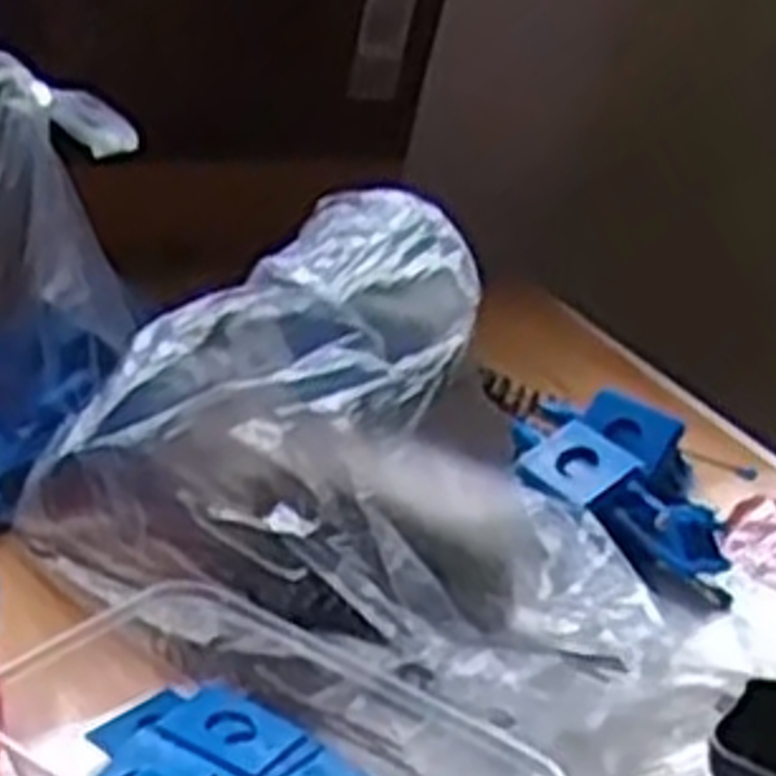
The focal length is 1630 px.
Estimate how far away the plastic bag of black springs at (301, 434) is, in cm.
59.1
